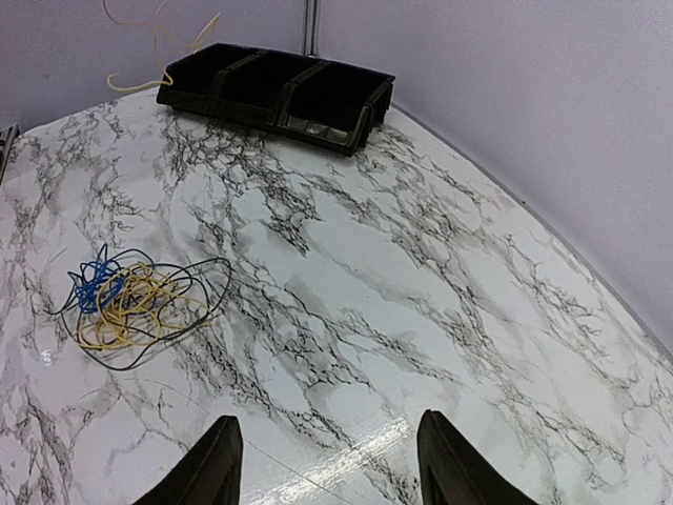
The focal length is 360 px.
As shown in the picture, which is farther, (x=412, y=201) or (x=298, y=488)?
(x=412, y=201)

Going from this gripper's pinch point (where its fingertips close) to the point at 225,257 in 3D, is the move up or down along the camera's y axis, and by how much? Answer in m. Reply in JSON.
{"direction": "up", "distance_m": 0.044}

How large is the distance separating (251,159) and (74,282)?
282 millimetres

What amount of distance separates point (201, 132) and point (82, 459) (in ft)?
1.557

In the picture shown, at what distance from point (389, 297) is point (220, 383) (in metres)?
0.178

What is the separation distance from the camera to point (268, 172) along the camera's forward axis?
0.467 metres

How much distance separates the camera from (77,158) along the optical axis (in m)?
0.472

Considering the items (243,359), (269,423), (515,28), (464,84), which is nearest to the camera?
(269,423)

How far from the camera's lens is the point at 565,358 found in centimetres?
31.2

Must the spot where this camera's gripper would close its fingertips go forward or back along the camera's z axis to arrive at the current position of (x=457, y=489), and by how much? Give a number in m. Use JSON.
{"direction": "back", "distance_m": 0.027}

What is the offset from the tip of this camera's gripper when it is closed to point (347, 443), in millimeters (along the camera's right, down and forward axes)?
(14, 98, 161)

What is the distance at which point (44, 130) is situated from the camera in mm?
534

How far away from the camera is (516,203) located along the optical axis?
1.561 feet

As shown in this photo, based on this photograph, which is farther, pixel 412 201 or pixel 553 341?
pixel 412 201

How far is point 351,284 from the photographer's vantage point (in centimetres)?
35.7

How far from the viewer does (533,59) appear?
394 millimetres

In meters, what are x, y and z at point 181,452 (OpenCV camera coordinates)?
(-0.113, 0.156, 0.234)

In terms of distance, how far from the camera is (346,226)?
1.345 ft

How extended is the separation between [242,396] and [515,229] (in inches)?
15.17

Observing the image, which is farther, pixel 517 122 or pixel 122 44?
pixel 122 44

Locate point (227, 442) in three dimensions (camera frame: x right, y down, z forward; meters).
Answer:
(-0.027, 0.051, 0.085)

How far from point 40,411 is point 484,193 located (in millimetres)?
586

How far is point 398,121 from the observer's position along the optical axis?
0.594 m

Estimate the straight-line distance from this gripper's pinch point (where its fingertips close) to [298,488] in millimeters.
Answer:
184

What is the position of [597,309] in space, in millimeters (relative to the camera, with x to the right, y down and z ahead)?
(331, 74, 357)

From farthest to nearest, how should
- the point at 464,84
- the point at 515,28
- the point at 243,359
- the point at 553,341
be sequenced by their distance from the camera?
the point at 464,84
the point at 515,28
the point at 553,341
the point at 243,359

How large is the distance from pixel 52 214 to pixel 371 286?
0.422 meters
